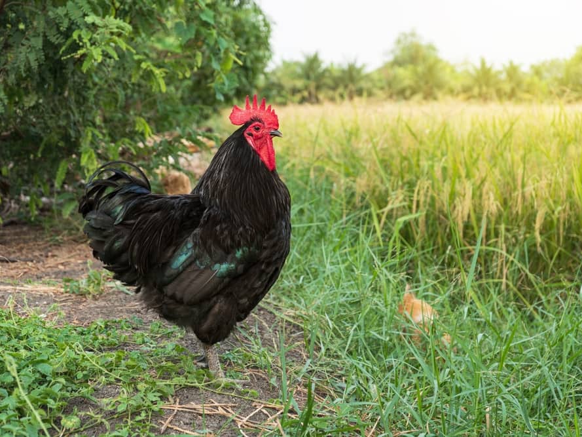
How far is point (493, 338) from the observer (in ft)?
11.2

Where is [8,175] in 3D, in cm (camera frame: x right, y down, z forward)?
(-233, -36, 468)

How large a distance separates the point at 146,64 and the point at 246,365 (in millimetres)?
2367

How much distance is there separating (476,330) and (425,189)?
1680 mm

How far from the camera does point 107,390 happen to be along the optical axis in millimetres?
2466

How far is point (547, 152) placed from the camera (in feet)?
15.9

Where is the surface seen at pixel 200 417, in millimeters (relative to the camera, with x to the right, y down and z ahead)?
(-391, 856, 2441)

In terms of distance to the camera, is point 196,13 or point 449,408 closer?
point 449,408

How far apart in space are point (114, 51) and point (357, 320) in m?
2.48

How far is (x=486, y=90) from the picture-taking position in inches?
645

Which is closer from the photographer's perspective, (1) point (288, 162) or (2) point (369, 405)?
(2) point (369, 405)

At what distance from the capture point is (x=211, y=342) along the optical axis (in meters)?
2.79

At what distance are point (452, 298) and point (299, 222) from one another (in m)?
1.51

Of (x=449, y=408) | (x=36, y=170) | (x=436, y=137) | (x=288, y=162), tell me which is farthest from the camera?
(x=288, y=162)

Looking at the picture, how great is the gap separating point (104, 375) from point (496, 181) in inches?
131

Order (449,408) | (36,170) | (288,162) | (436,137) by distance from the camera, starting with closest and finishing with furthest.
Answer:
(449,408) < (36,170) < (436,137) < (288,162)

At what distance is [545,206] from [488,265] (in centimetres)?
60

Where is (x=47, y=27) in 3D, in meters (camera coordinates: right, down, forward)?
(-1.68, -1.32, 3.92)

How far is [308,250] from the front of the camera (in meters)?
4.67

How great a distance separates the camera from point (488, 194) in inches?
170

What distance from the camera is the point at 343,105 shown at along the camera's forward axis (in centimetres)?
1024

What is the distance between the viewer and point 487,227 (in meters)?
4.54

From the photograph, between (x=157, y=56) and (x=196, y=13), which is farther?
(x=157, y=56)
